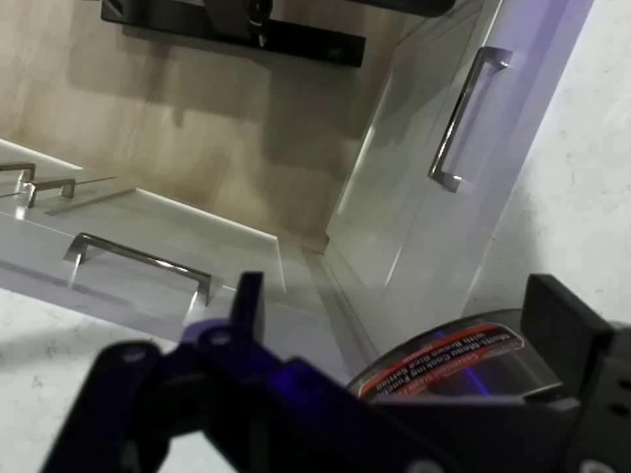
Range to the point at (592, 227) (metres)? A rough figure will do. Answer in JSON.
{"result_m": 0.36}

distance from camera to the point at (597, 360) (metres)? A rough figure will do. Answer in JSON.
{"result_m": 0.11}

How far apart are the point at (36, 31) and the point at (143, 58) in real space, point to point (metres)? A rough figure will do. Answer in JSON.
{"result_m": 0.26}

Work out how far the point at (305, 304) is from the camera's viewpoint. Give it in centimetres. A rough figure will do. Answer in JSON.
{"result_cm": 64}

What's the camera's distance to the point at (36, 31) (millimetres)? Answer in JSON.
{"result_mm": 1151}

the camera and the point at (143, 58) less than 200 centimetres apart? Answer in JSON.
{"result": true}

